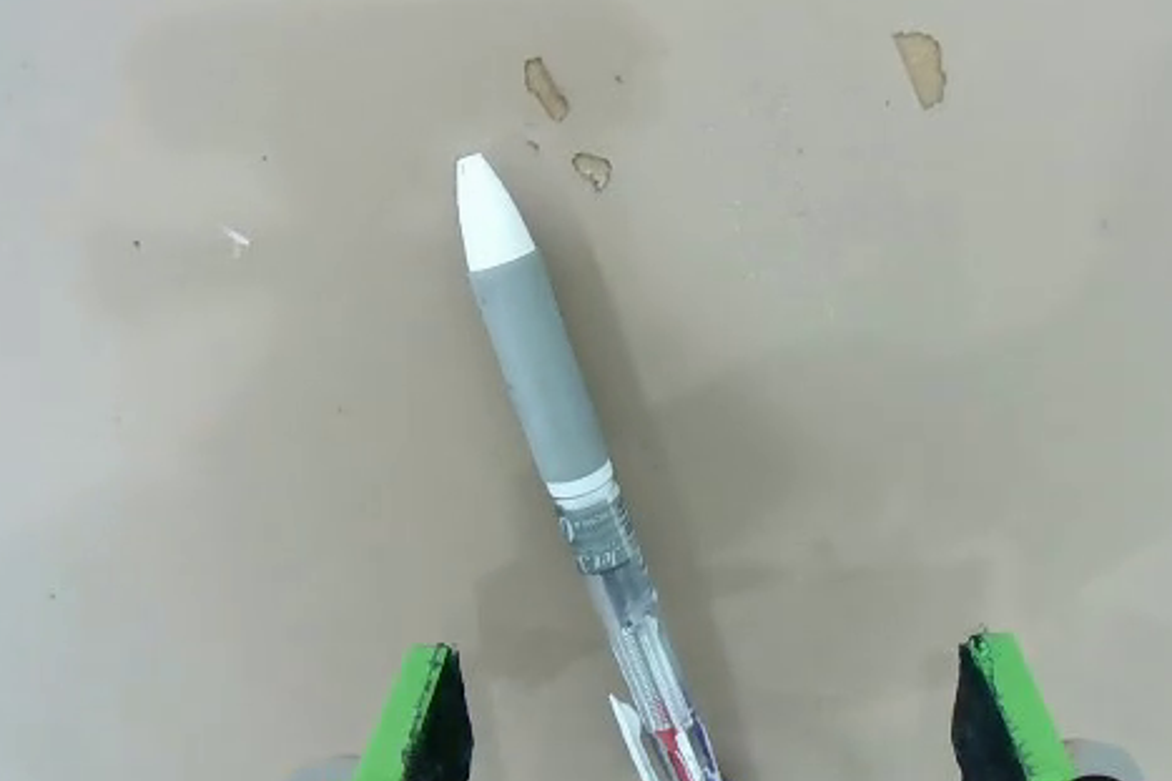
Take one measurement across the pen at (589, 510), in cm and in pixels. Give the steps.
Physical size: about 1.0 cm
Edges: (559, 521), (621, 500)
Size in pixels = sqrt((621 - 559)^2 + (521 - 500)^2) = 65 px
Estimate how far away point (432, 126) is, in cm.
12.8
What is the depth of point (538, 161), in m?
0.131
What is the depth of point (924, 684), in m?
0.170
